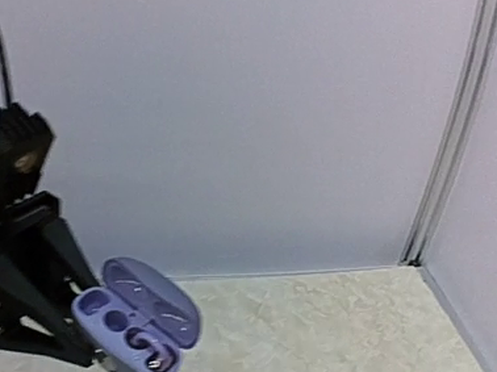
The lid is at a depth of 21.1 cm.
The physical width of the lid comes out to 2.2 cm.
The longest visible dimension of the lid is 5.8 cm.
